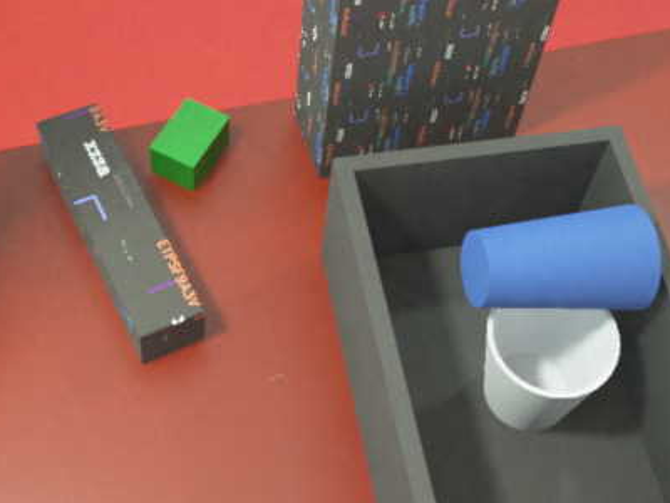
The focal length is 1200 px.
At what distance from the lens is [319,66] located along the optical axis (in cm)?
83.0

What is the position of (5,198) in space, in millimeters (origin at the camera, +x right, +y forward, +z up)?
(-237, 882, 38)

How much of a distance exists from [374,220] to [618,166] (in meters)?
0.170

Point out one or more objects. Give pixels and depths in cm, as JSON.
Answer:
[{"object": "cup", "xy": [565, 262], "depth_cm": 71.6}, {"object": "box", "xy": [121, 233], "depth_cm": 82.7}]

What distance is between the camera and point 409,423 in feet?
2.247

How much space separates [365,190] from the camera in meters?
0.795

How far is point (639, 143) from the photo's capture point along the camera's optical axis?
3.125ft

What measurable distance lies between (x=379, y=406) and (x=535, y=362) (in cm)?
15.8

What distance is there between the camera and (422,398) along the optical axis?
2.696ft

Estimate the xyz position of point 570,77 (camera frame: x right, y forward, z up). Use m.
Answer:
(0.195, 0.982, 0.143)

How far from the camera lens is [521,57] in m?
0.854

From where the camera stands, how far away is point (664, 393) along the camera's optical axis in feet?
2.529

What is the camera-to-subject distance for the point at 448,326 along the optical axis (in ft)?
2.793
